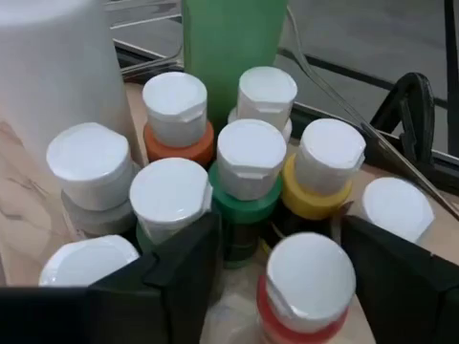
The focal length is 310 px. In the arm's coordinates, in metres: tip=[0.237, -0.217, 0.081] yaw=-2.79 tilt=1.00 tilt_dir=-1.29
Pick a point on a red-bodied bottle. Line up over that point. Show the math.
Red-bodied bottle: pixel (305, 288)
Where the gripper would land: (254, 297)
Offset right in the picture: about 0.003 m
Offset up in the picture: about -0.024 m, ignoring height (the point only appears above the landing spot because of the viewpoint)
Picture right, in the arm's axes = (cos(yaw), sin(yaw)) = (cos(-2.79), sin(-2.79)) = (-0.939, -0.344)
Picture up, in the arm's axes = (-sin(yaw), cos(yaw)) = (0.344, -0.939)
Move = offset right * picture right + offset up * picture up = 0.003 * (-0.939, -0.344) + (-0.024) * (0.344, -0.939) = (-0.011, 0.022) m
New position = tip + move = (0.237, -0.217) + (-0.011, 0.022) = (0.226, -0.195) m
Length of the move = sqrt((-0.011)^2 + 0.022^2) = 0.025 m
Lined up to begin with (within 0.02 m)? 0.025 >= 0.02, so no
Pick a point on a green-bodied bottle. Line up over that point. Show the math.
Green-bodied bottle: pixel (245, 195)
Where the gripper would land: (254, 297)
Offset right in the picture: about -0.012 m
Offset up in the picture: about 0.018 m
Picture right, in the arm's axes = (cos(yaw), sin(yaw)) = (cos(-2.79), sin(-2.79)) = (-0.939, -0.344)
Picture up, in the arm's axes = (-sin(yaw), cos(yaw)) = (0.344, -0.939)
Move = offset right * picture right + offset up * picture up = -0.012 * (-0.939, -0.344) + 0.018 * (0.344, -0.939) = (0.017, -0.013) m
New position = tip + move = (0.237, -0.217) + (0.017, -0.013) = (0.254, -0.230) m
Length of the move = sqrt(0.017^2 + (-0.013)^2) = 0.021 m
Lined up to begin with (within 0.02 m)? 0.021 >= 0.02, so no
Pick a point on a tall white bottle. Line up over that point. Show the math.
Tall white bottle: pixel (33, 57)
Where the gripper would land: (254, 297)
Offset right in the picture: about -0.083 m
Offset up in the picture: about 0.036 m
Picture right, in the arm's axes = (cos(yaw), sin(yaw)) = (cos(-2.79), sin(-2.79)) = (-0.939, -0.344)
Picture up, in the arm's axes = (-sin(yaw), cos(yaw)) = (0.344, -0.939)
Move = offset right * picture right + offset up * picture up = -0.083 * (-0.939, -0.344) + 0.036 * (0.344, -0.939) = (0.090, -0.005) m
New position = tip + move = (0.237, -0.217) + (0.090, -0.005) = (0.327, -0.222) m
Length of the move = sqrt(0.090^2 + (-0.005)^2) = 0.090 m
Lined up to begin with (within 0.02 m)? 0.090 >= 0.02, so no
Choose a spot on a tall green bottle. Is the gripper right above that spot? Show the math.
Tall green bottle: pixel (231, 39)
Where the gripper would land: (254, 297)
Offset right in the picture: about -0.023 m
Offset up in the picture: about 0.078 m
Picture right, in the arm's axes = (cos(yaw), sin(yaw)) = (cos(-2.79), sin(-2.79)) = (-0.939, -0.344)
Picture up, in the arm's axes = (-sin(yaw), cos(yaw)) = (0.344, -0.939)
Move = offset right * picture right + offset up * picture up = -0.023 * (-0.939, -0.344) + 0.078 * (0.344, -0.939) = (0.048, -0.065) m
New position = tip + move = (0.237, -0.217) + (0.048, -0.065) = (0.285, -0.282) m
Length of the move = sqrt(0.048^2 + (-0.065)^2) = 0.081 m
Lined up (within 0.02 m)? 0.081 >= 0.02, so no
